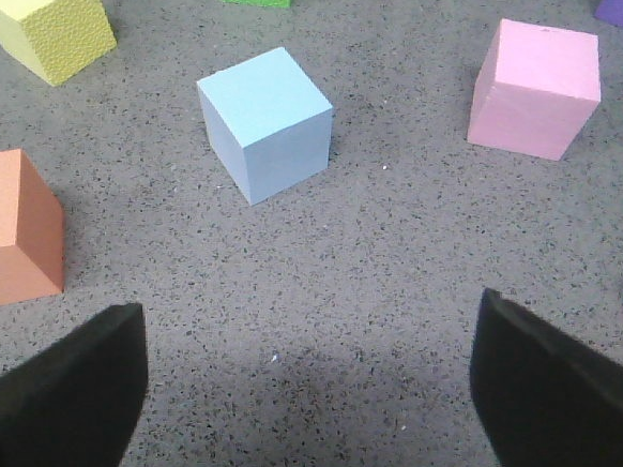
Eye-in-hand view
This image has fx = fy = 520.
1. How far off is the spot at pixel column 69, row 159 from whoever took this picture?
13.9 inches
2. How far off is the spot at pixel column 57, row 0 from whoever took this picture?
13.6 inches
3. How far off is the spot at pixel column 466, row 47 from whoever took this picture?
16.4 inches
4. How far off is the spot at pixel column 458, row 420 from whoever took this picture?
10.9 inches
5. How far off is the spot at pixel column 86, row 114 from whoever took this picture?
14.7 inches
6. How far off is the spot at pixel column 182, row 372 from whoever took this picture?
11.3 inches
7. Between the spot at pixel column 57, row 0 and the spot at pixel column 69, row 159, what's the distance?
4.1 inches
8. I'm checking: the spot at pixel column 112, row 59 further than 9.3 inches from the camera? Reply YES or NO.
YES
